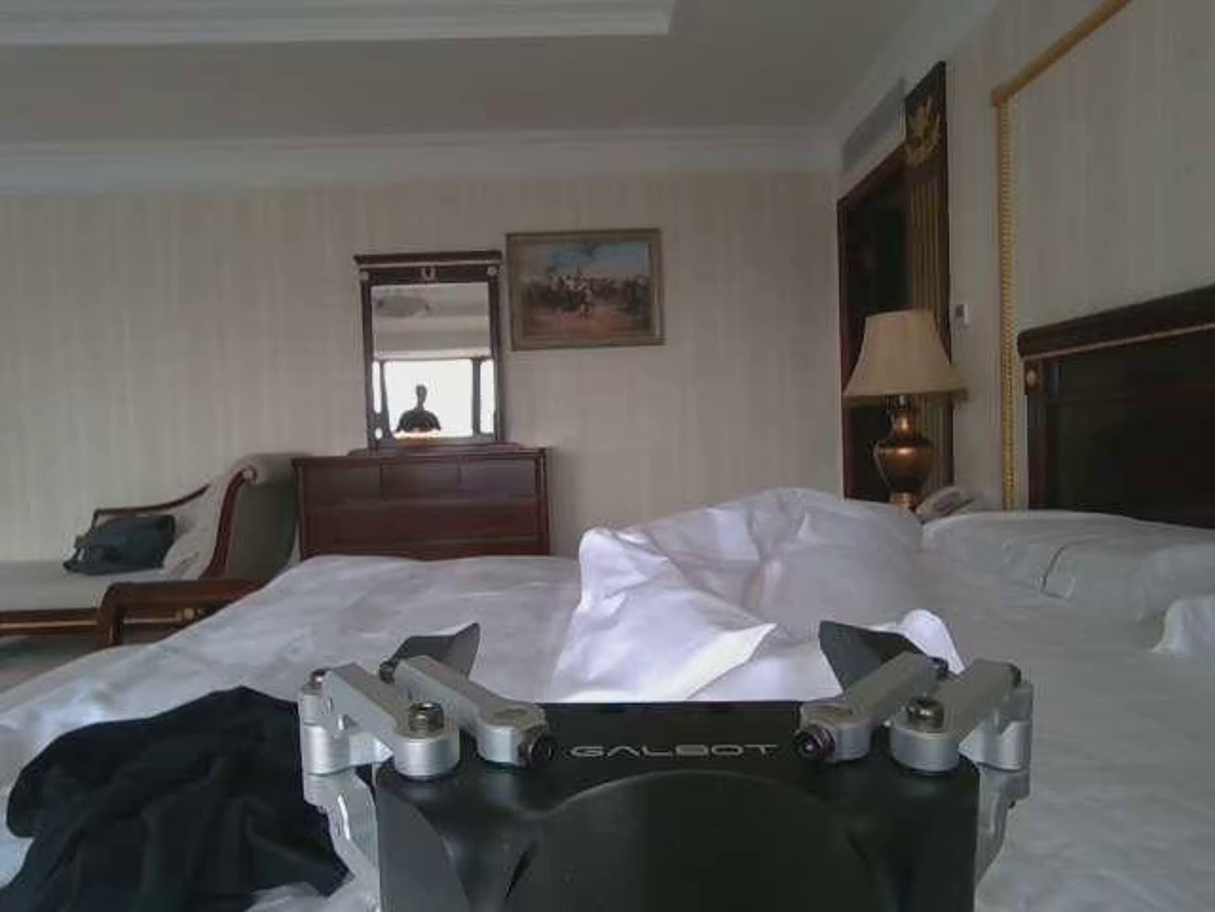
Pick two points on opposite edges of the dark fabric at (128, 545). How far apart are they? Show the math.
Physical size ≈ 40.4 cm
Opposite edges: (74, 545), (169, 545)
Size in the image = 169 − 74 = 95 px
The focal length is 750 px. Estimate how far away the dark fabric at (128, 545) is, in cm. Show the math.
Distance from the camera = focal length × physical size / size in the image = 750 × 40.4 / 95 = 318.9 cm
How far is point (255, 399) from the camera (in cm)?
384.9
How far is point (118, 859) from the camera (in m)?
0.49
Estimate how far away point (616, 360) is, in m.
3.93
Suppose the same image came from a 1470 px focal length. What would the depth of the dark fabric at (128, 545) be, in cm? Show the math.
Distance from the camera = focal length × physical size / size in the image = 1470 × 40.4 / 95 = 625.1 cm
